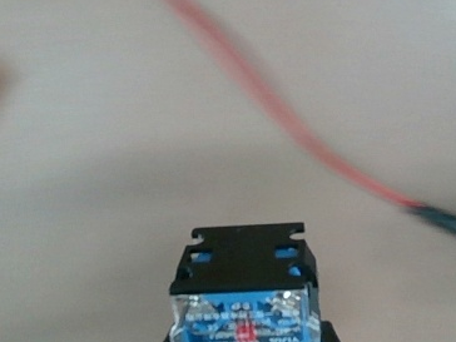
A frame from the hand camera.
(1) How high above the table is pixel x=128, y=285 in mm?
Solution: 0
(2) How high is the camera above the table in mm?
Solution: 271
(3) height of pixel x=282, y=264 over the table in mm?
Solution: 150
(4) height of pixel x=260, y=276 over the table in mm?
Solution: 155
